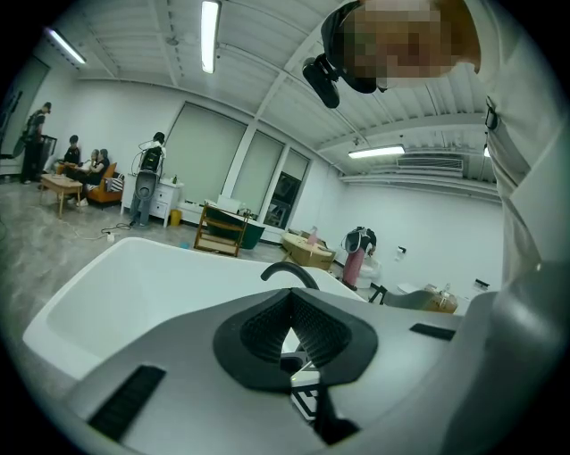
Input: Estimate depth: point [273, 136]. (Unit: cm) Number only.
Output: 275.4
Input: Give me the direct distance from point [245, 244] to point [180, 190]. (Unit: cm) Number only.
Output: 176.8
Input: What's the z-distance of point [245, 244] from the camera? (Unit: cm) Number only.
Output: 233.7
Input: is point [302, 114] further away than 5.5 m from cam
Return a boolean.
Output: False
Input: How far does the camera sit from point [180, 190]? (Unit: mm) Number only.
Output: 2305
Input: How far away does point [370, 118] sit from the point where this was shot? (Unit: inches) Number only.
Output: 62.8
